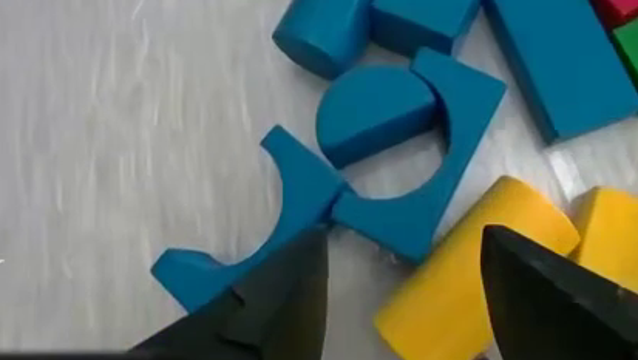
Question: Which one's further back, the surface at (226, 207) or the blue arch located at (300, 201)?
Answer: The surface at (226, 207).

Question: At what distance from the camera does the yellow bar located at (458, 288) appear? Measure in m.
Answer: Roughly 0.139 meters.

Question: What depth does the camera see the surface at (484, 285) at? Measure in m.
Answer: Roughly 0.104 meters.

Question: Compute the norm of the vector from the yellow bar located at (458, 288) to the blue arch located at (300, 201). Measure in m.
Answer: Roughly 0.052 meters.

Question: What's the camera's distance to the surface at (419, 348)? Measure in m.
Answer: Roughly 0.139 meters.

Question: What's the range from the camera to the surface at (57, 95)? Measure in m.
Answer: Roughly 0.212 meters.

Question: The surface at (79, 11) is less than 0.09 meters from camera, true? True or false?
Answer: False.

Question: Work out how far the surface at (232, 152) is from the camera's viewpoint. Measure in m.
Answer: Roughly 0.190 meters.

